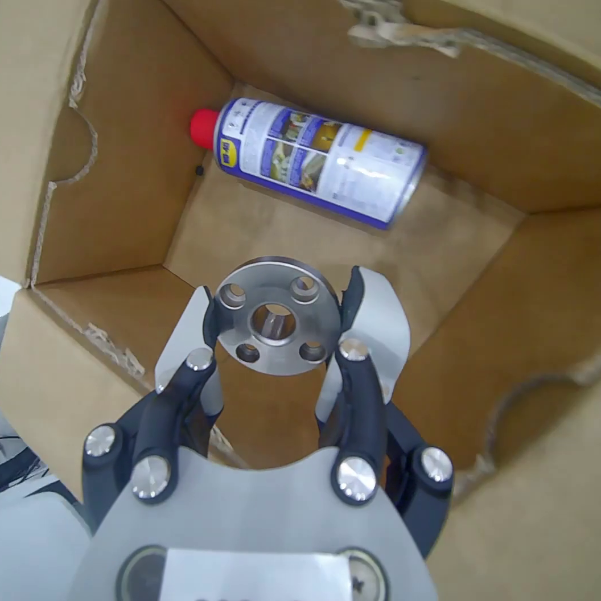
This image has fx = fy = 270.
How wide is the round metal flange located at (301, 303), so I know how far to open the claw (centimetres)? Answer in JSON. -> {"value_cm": 4.9}
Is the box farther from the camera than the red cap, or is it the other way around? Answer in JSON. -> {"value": "red cap"}
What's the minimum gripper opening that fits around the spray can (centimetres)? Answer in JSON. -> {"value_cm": 6.1}
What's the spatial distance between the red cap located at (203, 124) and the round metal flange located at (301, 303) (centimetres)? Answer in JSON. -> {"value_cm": 21.3}
